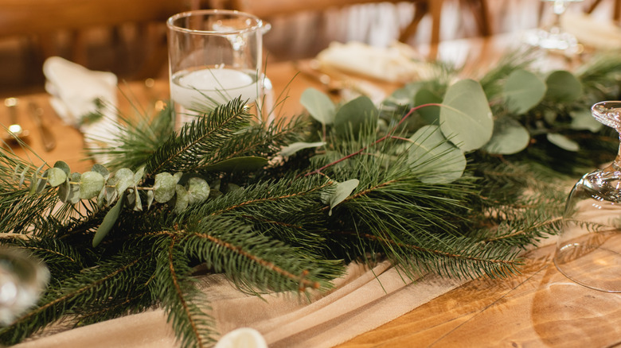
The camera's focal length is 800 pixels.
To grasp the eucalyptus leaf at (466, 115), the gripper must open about 2.2 in.
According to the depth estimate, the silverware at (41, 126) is 45.4 in from the camera.
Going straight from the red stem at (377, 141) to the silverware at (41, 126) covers 21.7 in.
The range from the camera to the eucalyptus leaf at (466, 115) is 33.6 in.
